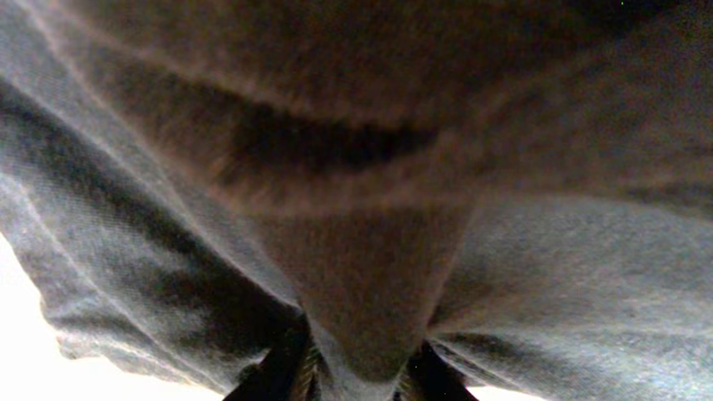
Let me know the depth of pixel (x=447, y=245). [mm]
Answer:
69 millimeters
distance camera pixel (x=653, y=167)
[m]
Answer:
0.056 meters
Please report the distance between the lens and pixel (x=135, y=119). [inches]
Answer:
2.7 inches
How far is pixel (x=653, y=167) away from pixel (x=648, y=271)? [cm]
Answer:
2.2 centimeters
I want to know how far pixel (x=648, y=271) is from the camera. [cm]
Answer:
6.6 centimeters
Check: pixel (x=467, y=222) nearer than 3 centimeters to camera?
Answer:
no
